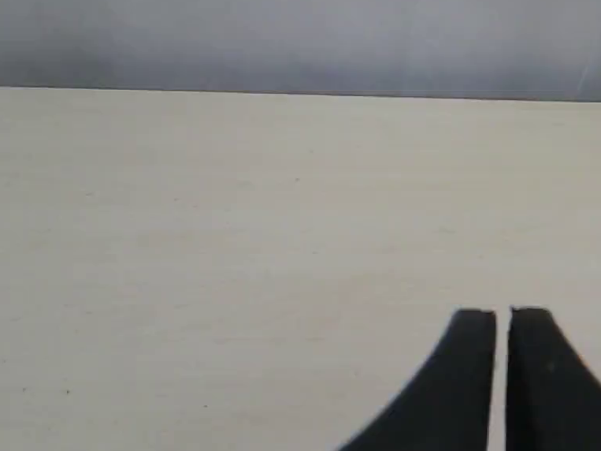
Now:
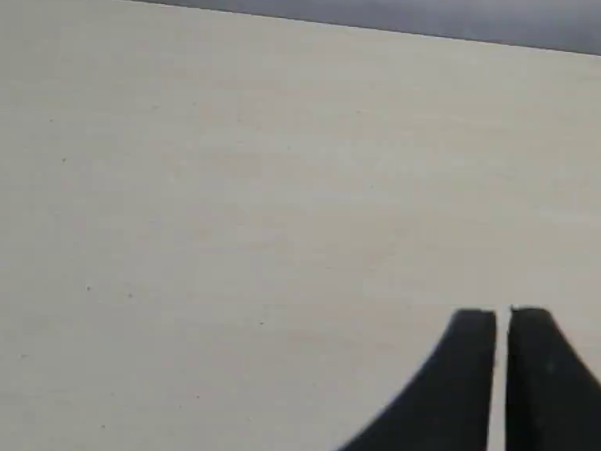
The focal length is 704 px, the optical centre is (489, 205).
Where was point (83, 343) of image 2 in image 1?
[24, 443]
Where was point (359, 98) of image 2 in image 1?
[299, 164]
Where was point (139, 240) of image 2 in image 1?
[77, 330]
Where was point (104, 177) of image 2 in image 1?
[40, 269]
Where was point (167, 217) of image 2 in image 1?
[106, 304]
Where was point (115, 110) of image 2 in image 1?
[50, 200]
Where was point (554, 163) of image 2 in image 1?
[497, 211]
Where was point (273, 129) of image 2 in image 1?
[213, 204]
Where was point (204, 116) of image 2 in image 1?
[141, 197]
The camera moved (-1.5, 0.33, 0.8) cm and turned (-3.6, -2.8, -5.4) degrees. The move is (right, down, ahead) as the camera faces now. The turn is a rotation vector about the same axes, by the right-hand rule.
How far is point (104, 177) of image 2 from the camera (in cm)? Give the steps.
Match in image 1: (40, 269)
Lens distortion: small
Corrected for the turn = (40, 269) rotated by (3.6, 2.8, 5.4) degrees = (86, 184)
Disparity in x = 86 - 104 = -18 px
Pixels from centre = 86 - 489 = -403 px
Depth = (focal length × move right - pixels from centre × move ahead) / disparity = (704 × (-1.5) - (-403) × 0.8) / (-18) = (-1056 - (-322.4)) / (-18) = -733.6 / (-18) = 40.8 cm
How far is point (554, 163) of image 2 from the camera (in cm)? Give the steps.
Match in image 1: (497, 211)
Lens distortion: small
Corrected for the turn = (497, 211) rotated by (3.6, 2.8, 5.4) degrees = (533, 169)
Disparity in x = 533 - 554 = -21 px
Pixels from centre = 533 - 489 = 44 px
Depth = (focal length × move right - pixels from centre × move ahead) / disparity = (704 × (-1.5) - 44 × 0.8) / (-21) = (-1056 - 35.2) / (-21) = -1091.2 / (-21) = 52.0 cm
